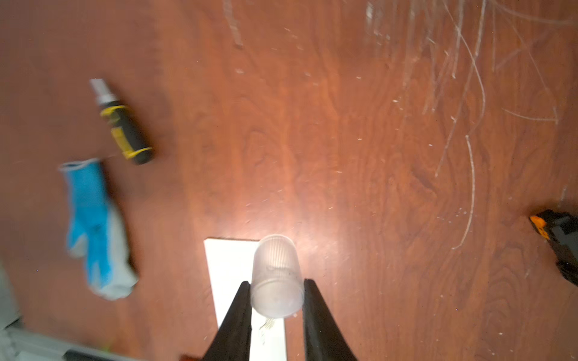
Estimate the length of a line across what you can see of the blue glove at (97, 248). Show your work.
Actual size ≈ 22.9 cm
Edge pixels: (75, 161), (111, 299)
Size in the image = √((111 - 75)² + (299 - 161)²) = 143 px
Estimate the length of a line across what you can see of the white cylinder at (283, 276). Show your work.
Actual size ≈ 2.2 cm
Edge pixels: (252, 276), (301, 276)
Size in the image = 301 - 252 = 49 px
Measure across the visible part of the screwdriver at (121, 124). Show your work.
Actual size ≈ 12.6 cm
Edge pixels: (94, 78), (144, 162)
Size in the image = √((144 - 94)² + (162 - 78)²) = 98 px
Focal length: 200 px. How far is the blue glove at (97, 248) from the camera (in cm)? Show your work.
Distance from the camera = focal length · actual size / size in the image = 200 · 22.9 / 143 = 32.0 cm
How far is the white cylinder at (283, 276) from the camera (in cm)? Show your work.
Distance from the camera = focal length · actual size / size in the image = 200 · 2.2 / 49 = 9.0 cm
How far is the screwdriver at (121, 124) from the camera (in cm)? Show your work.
Distance from the camera = focal length · actual size / size in the image = 200 · 12.6 / 98 = 25.7 cm
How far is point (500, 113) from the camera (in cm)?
19.0
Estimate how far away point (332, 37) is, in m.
0.209
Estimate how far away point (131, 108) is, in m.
0.286
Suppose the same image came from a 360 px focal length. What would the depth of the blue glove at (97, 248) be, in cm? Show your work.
Distance from the camera = focal length · actual size / size in the image = 360 · 22.9 / 143 = 57.7 cm
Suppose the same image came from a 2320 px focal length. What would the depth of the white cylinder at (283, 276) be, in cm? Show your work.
Distance from the camera = focal length · actual size / size in the image = 2320 · 2.2 / 49 = 104.2 cm
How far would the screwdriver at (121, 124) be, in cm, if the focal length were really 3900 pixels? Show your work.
Distance from the camera = focal length · actual size / size in the image = 3900 · 12.6 / 98 = 501.4 cm
